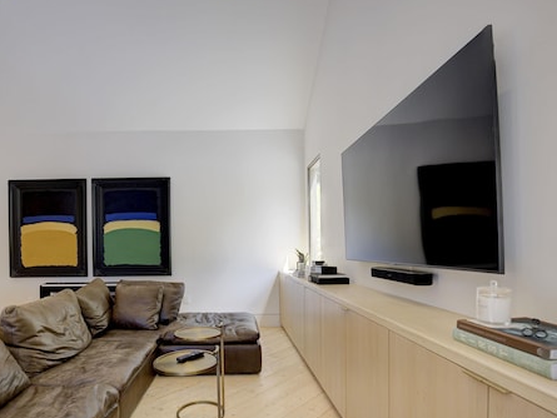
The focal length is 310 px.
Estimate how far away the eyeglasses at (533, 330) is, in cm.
83.2
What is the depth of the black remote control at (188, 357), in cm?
189.5
